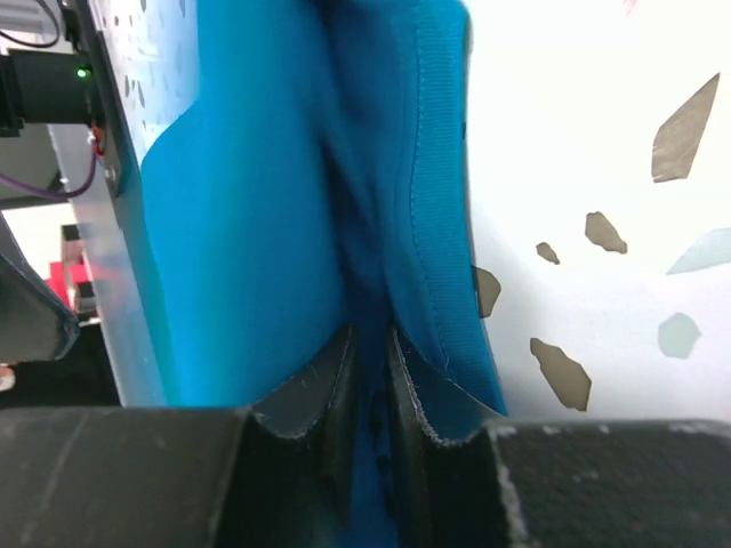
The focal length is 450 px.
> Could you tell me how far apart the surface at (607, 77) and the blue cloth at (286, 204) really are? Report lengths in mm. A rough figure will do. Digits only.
88
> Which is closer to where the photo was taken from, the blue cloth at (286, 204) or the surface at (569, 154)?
surface at (569, 154)
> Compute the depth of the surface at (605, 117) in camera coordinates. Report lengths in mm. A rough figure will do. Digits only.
88
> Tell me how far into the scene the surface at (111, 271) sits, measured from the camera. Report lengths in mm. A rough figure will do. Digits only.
597
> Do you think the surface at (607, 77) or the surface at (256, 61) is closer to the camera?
surface at (607, 77)
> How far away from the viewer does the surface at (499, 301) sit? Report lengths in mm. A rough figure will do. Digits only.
118
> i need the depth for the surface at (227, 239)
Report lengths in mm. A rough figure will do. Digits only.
133
